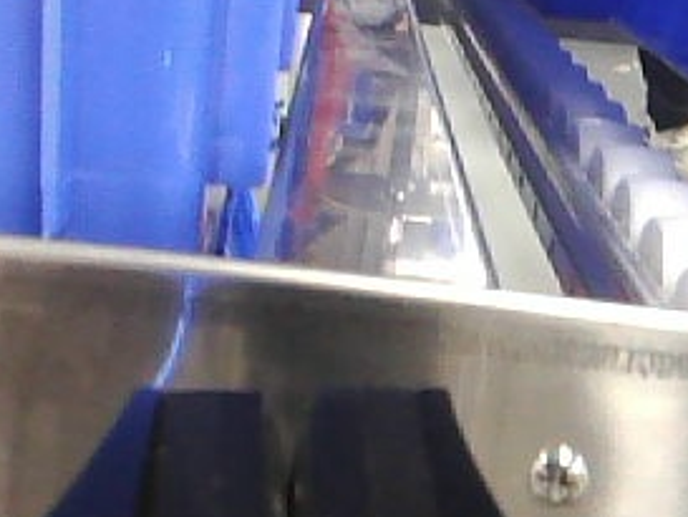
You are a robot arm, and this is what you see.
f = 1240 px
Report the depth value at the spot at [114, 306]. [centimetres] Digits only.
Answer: 21.4
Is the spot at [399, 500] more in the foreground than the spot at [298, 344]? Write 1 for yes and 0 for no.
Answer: 1
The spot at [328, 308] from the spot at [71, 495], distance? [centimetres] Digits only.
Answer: 13.0
